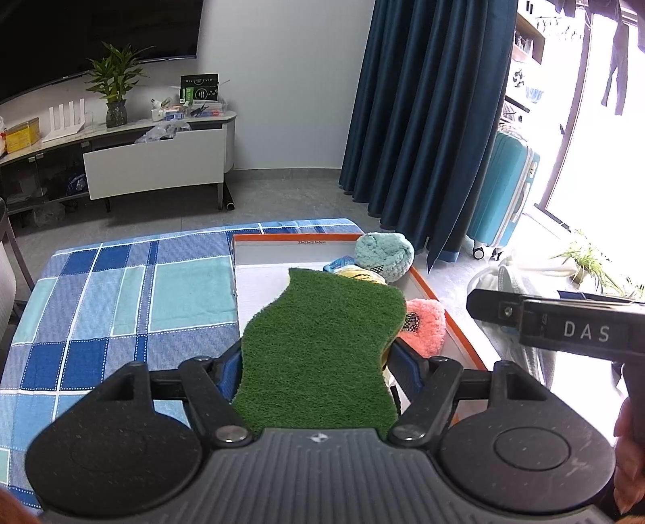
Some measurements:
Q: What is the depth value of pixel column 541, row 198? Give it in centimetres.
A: 209.4 centimetres.
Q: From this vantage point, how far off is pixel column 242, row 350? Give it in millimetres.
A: 121 millimetres.
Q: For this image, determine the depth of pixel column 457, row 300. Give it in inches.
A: 41.9 inches.
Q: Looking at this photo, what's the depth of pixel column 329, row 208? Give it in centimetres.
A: 151.2 centimetres.
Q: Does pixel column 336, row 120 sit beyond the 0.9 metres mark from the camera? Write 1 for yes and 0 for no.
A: 1
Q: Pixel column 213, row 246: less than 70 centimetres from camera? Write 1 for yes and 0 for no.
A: 1
